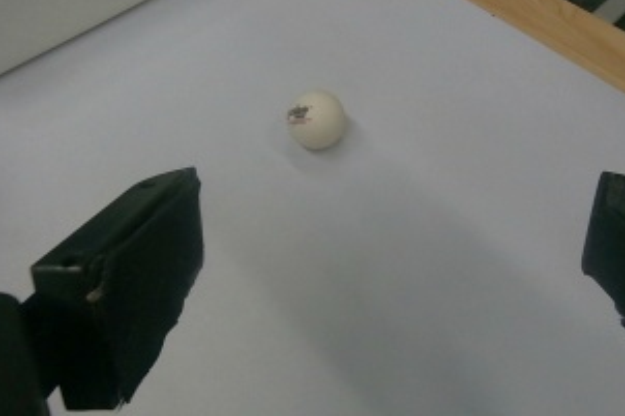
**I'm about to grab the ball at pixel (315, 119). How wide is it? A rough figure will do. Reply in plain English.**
About 38 mm.

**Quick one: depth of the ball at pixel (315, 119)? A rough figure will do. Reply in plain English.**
It's 287 mm away.

